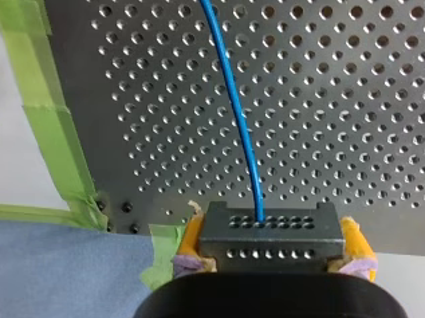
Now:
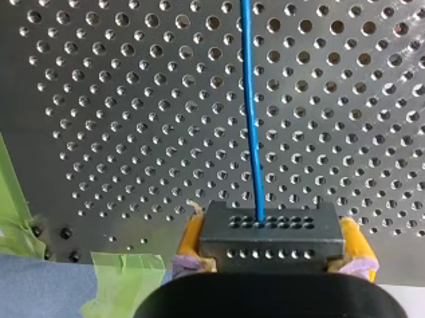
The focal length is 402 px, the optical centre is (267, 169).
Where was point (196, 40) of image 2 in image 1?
[251, 27]
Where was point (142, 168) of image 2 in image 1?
[198, 147]
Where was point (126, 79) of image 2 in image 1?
[187, 66]
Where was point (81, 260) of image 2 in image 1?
[139, 232]
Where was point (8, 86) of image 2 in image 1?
[79, 73]
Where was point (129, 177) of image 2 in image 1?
[186, 156]
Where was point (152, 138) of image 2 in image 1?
[207, 120]
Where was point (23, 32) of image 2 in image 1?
[95, 25]
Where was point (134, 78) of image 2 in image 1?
[194, 65]
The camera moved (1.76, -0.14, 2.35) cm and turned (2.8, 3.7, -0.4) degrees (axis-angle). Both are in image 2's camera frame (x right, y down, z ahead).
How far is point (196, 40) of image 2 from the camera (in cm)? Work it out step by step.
Same point in image 1: (251, 27)
Lens distortion: small
With the camera's turn undone = (251, 27) rotated by (-2.8, -3.7, 0.4) degrees = (226, 48)
Disparity in x = 226 - 196 = 30 px
Pixels from centre = 226 - 267 = -41 px
Depth = (focal length * move right - pixels from centre * move ahead) / disparity = (402 * 1.76 - (-41) * 2.35) / 30 = (707.52 - (-96.35)) / 30 = 803.87 / 30 = 26.8 cm
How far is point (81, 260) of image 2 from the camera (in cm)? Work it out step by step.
Same point in image 1: (139, 232)
Lens distortion: small
With the camera's turn undone = (139, 232) rotated by (-2.8, -3.7, 0.4) degrees = (108, 253)
Disparity in x = 108 - 81 = 27 px
Pixels from centre = 108 - 267 = -159 px
Depth = (focal length * move right - pixels from centre * move ahead) / disparity = (402 * 1.76 - (-159) * 2.35) / 27 = (707.52 - (-373.65)) / 27 = 1081.17 / 27 = 40.0 cm
